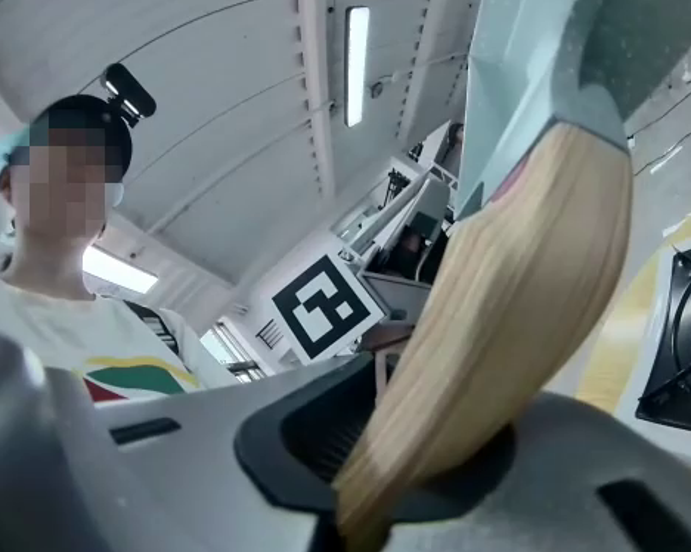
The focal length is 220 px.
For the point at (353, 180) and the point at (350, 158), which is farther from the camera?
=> The point at (353, 180)
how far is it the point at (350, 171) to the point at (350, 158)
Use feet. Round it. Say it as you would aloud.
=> One foot
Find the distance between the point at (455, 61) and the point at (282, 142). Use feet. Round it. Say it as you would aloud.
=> Thirteen feet
